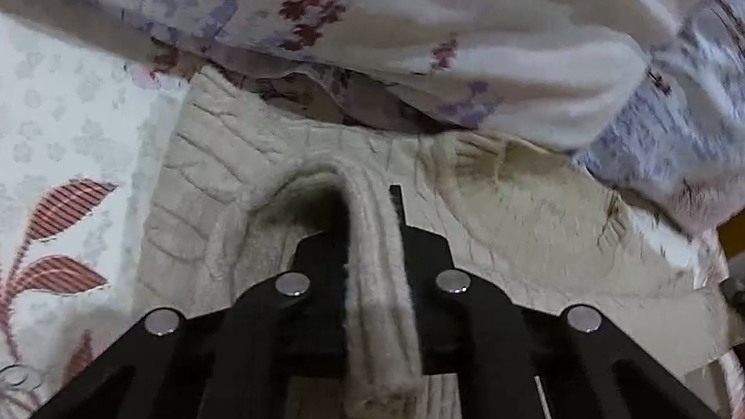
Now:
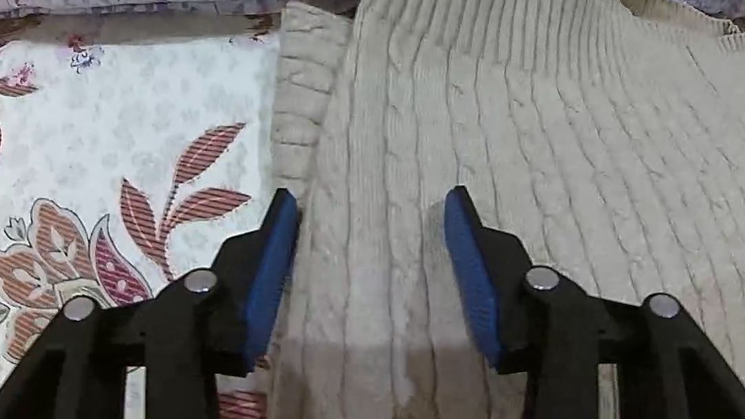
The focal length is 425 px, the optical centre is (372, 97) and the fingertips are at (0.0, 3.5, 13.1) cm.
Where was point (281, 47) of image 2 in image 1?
[181, 117]
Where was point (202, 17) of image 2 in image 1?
[104, 17]
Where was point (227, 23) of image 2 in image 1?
[128, 39]
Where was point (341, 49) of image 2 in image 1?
[246, 146]
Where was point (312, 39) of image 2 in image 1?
[217, 125]
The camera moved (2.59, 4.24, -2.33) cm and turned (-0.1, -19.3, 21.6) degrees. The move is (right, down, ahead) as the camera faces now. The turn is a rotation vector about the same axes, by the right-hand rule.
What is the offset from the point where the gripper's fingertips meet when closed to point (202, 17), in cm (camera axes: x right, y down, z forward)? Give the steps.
In image 1: (104, 17)
Lens distortion: too large to triangulate
Estimated depth ≈ 20.8 cm
Right of the camera ≈ -8.9 cm
Down from the camera ≈ -4.2 cm
Offset = (right, down, depth) − fingertips = (-8.9, -4.2, 20.8) − (0.0, 3.5, 13.1) = (-8.9, -7.7, 7.7) cm
Between the fingers? no
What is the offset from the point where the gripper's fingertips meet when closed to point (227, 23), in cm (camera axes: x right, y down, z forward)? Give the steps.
In image 1: (128, 39)
Lens distortion: too large to triangulate
Estimated depth ≈ 20.7 cm
Right of the camera ≈ -7.4 cm
Down from the camera ≈ -3.8 cm
Offset = (right, down, depth) − fingertips = (-7.4, -3.8, 20.7) − (0.0, 3.5, 13.1) = (-7.4, -7.3, 7.6) cm
Between the fingers? no
